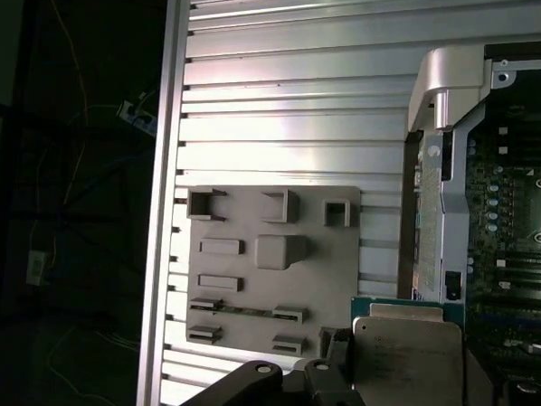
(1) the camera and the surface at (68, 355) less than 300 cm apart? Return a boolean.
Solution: true
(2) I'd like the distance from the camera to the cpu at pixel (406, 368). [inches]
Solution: 5.9 in
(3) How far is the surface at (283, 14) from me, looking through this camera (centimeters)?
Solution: 45.7 cm
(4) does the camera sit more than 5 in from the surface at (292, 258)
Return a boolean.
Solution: true
